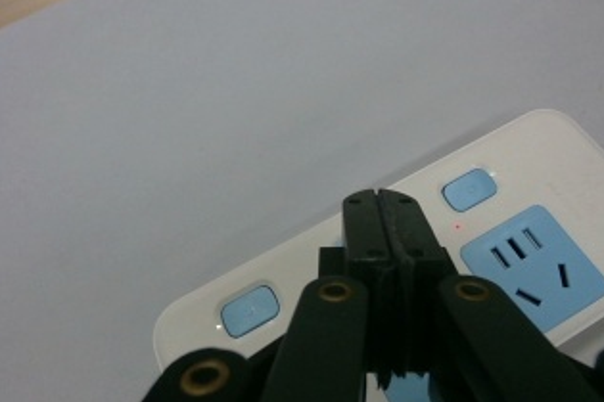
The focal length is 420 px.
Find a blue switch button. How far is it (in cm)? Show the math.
Location: (470, 188)
Edge pixels: (447, 202), (490, 177)
Span in the image = √((490 − 447)² + (202 − 177)²) = 50 px
True span ≈ 1.8 cm
Distance = focal length × true span / span in the image = 420 × 1.8 / 50 = 15.1 cm
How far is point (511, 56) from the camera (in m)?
0.21
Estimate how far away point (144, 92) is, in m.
0.21
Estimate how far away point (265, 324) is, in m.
0.13
